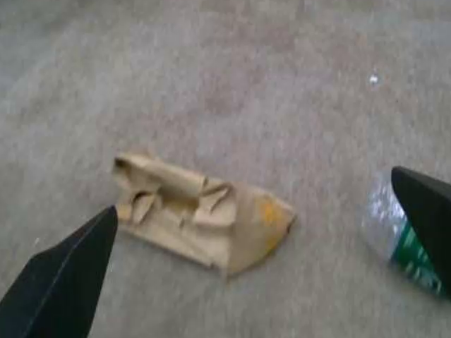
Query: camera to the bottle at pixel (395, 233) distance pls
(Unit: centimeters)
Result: Roughly 27.7 centimeters.
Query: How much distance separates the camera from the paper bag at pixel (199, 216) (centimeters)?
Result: Roughly 30.2 centimeters.
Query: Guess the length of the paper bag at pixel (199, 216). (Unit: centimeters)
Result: Roughly 16.0 centimeters.
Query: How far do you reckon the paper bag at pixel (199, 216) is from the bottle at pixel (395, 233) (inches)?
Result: Roughly 6.4 inches.
